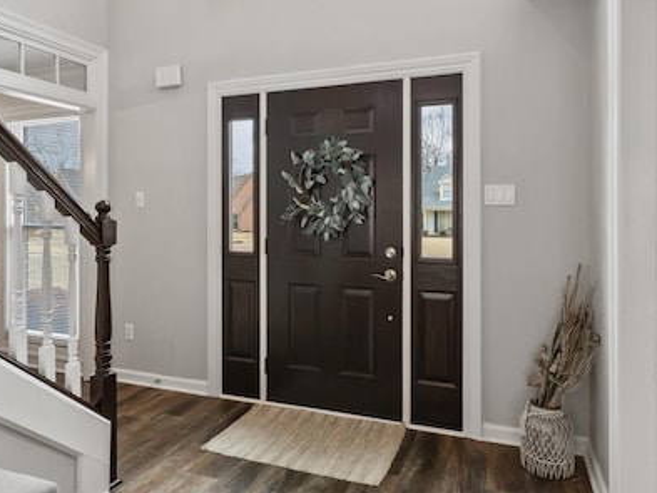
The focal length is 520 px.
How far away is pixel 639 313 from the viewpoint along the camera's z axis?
1.96 metres

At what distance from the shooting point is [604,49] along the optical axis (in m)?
2.18

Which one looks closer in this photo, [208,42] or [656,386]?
[656,386]

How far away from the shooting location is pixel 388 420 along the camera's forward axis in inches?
125

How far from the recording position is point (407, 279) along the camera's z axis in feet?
10.1

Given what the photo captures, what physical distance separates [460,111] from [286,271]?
1443mm

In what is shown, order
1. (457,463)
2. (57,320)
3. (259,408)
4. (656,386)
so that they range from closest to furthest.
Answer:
1. (656,386)
2. (457,463)
3. (259,408)
4. (57,320)

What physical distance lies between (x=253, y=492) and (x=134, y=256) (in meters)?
2.01

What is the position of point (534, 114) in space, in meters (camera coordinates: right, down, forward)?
(1.11, -0.72, 2.78)

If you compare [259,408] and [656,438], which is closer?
[656,438]

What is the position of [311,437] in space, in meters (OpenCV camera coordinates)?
(-0.09, 1.05, 2.99)

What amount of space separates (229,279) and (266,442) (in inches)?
42.4

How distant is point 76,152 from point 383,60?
2.64m

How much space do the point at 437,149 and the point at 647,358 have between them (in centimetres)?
151

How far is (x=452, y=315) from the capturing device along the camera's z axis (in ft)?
9.84

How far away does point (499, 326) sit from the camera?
292 centimetres

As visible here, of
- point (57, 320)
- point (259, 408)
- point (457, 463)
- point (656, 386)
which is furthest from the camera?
point (57, 320)

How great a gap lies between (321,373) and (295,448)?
1.86ft

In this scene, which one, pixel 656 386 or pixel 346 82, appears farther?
pixel 346 82

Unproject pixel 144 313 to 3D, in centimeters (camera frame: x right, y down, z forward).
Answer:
(-133, 47, 380)

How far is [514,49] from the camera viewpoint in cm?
278

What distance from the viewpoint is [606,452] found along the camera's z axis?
2.26 metres

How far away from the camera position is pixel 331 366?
330cm
